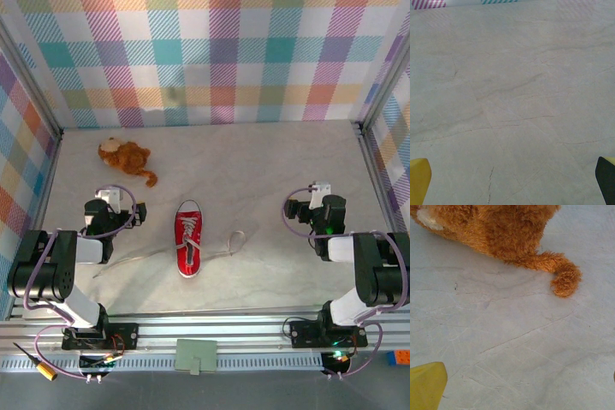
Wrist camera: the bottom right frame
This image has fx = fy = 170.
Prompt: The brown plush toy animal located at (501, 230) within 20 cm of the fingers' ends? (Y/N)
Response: Y

